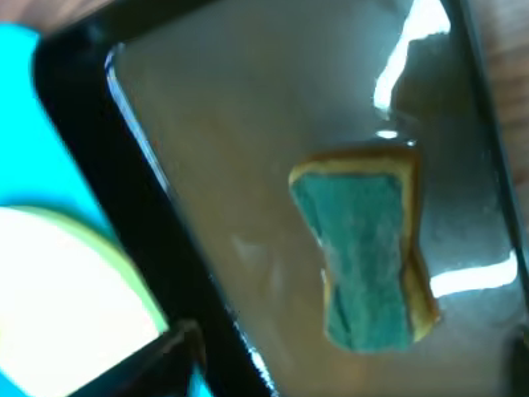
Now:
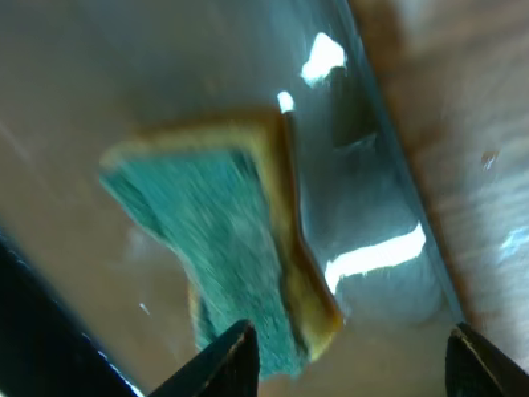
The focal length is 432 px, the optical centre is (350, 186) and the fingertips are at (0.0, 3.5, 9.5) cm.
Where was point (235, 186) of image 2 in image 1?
[385, 202]
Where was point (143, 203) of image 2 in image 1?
[312, 208]
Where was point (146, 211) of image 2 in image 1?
[313, 214]
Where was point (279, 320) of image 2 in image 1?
[395, 305]
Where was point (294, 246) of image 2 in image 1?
[410, 250]
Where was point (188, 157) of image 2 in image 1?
[356, 178]
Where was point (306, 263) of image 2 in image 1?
[416, 265]
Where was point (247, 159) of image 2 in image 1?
[396, 184]
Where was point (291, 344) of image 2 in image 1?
[403, 325]
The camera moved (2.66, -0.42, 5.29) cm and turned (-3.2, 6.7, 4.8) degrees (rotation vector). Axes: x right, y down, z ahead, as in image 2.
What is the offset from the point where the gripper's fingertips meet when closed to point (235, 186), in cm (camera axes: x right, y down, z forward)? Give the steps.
Same point in image 1: (385, 202)
Lens distortion: small
With the camera's turn undone = (385, 202) rotated by (3.2, -6.7, -4.8) degrees = (335, 177)
Parallax in x = 335 - 235 = 100 px
Pixels from centre = 335 - 350 = -15 px
Depth = (focal length * move right - pixels from centre * move ahead) / parallax = (432 * 2.66 - (-15) * 5.29) / 100 = (1149.12 - (-79.35)) / 100 = 1228.47 / 100 = 12.3 cm
Right of the camera = (x - centre x) * depth / focal length = (235 - 350) * 12.3 / 432 = -3.3 cm
Down from the camera = (y - centre y) * depth / focal length = (186 - 186) * 12.3 / 432 = 0.0 cm
Offset = (right, down, depth) - fingertips = (-3.3, 0.0, 12.3) - (0.0, 3.5, 9.5) = (-3.3, -3.5, 2.8) cm
Would closing now pinch that exact spot? no
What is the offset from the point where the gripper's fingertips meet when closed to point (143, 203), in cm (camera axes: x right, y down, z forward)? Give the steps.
Same point in image 1: (312, 208)
Lens distortion: small
With the camera's turn undone = (312, 208) rotated by (3.2, -6.7, -4.8) degrees = (261, 189)
Parallax in x = 261 - 143 = 118 px
Pixels from centre = 261 - 350 = -89 px
Depth = (focal length * move right - pixels from centre * move ahead) / parallax = (432 * 2.66 - (-89) * 5.29) / 118 = (1149.12 - (-470.81)) / 118 = 1619.93 / 118 = 13.7 cm
Right of the camera = (x - centre x) * depth / focal length = (143 - 350) * 13.7 / 432 = -6.6 cm
Down from the camera = (y - centre y) * depth / focal length = (203 - 186) * 13.7 / 432 = 0.5 cm
Offset = (right, down, depth) - fingertips = (-6.6, 0.5, 13.7) - (0.0, 3.5, 9.5) = (-6.6, -3.0, 4.2) cm
Would closing now pinch that exact spot? no
